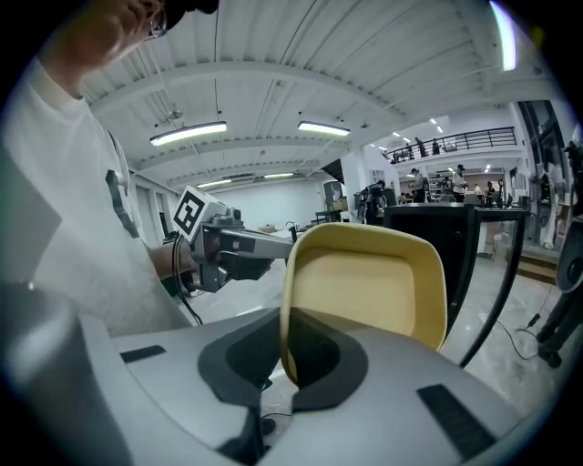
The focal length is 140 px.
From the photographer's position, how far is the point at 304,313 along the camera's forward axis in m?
0.095

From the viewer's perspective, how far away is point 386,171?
3.928 metres

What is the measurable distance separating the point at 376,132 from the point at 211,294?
5239 millimetres

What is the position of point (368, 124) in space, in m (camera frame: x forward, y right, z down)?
(2.403, 1.826, -2.643)

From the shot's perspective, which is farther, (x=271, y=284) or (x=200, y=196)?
(x=271, y=284)

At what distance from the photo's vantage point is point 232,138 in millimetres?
2525

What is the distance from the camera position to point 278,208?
491.2 cm

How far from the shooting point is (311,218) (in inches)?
201.62

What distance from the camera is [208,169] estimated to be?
361.6cm

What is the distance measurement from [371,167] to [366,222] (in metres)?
1.952

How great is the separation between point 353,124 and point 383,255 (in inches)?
148.30

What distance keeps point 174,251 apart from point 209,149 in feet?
10.992

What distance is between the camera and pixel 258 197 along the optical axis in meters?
4.767

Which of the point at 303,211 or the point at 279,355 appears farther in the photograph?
the point at 303,211

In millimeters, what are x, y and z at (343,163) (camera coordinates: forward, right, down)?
(3993, 1760, -2429)

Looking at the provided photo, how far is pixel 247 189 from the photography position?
4678 millimetres

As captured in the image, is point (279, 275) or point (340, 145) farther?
point (340, 145)

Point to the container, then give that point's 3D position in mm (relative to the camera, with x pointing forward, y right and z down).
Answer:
[364,300], at (135, 84, 70)
